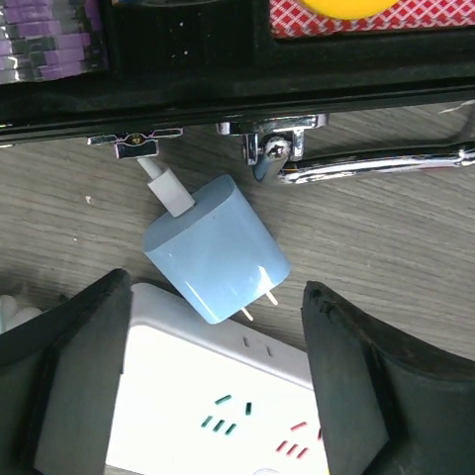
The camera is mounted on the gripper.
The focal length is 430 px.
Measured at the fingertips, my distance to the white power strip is seven centimetres.
